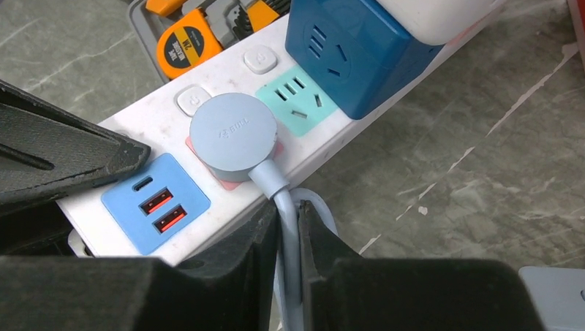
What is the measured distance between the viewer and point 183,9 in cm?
30.4

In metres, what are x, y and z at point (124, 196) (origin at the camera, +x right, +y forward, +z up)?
(-0.071, 0.136, -0.013)

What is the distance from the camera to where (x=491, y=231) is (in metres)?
0.228

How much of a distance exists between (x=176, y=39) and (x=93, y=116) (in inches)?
5.18

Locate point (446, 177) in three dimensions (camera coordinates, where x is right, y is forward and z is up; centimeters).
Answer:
(11.9, 24.1, -1.0)

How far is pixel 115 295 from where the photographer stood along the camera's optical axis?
0.103 ft

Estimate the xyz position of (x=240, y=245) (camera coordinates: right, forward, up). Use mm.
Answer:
(-15, 89, -22)

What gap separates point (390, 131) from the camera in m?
0.256

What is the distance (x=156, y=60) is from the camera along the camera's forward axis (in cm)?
30.0

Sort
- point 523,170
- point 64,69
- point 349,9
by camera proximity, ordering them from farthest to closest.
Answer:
point 64,69 → point 523,170 → point 349,9

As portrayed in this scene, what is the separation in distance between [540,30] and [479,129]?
9.0cm

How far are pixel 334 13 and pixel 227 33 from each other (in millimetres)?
187

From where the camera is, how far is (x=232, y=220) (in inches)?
5.40

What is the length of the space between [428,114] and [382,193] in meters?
0.074

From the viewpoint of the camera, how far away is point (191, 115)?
15.2cm

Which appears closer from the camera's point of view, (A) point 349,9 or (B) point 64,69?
(A) point 349,9

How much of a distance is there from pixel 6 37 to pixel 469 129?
521 millimetres

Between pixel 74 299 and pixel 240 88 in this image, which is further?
pixel 240 88

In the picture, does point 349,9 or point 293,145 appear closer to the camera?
point 349,9

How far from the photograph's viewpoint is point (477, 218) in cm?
23.2

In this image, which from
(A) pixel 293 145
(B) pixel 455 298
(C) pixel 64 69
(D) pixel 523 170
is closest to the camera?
(B) pixel 455 298

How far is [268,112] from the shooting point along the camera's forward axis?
0.134m

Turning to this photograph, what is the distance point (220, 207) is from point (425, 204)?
17.0cm
